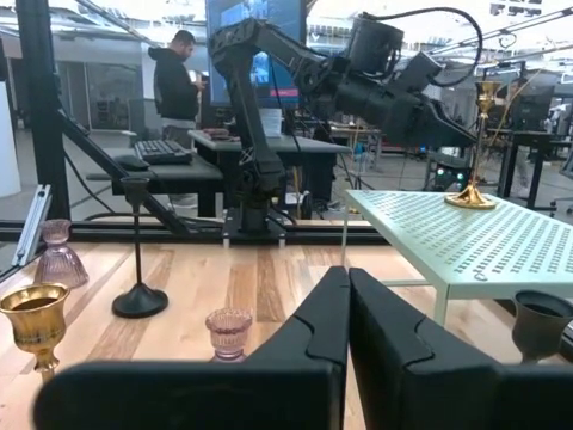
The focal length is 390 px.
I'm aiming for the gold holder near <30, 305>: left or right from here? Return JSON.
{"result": "left"}
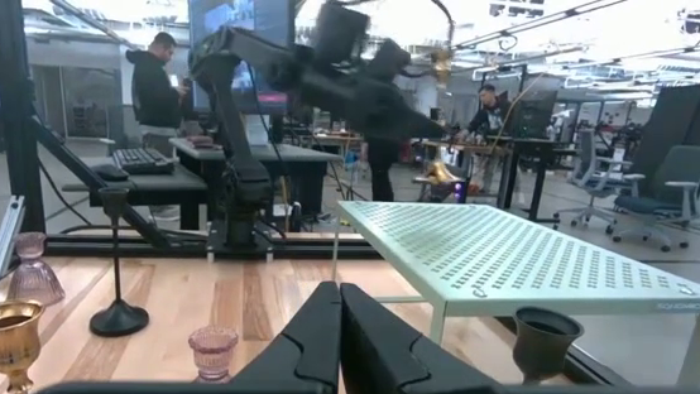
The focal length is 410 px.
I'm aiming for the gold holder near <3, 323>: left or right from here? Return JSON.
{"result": "left"}
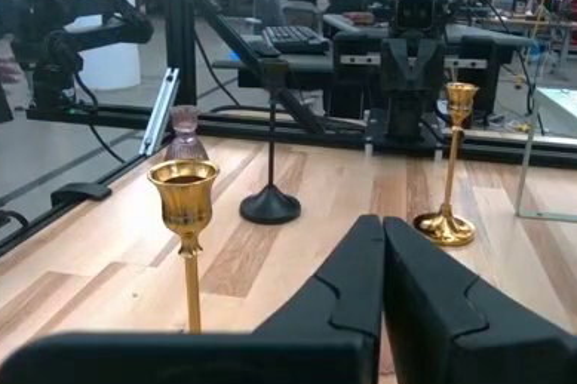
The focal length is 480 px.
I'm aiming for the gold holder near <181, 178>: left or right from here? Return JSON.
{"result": "left"}
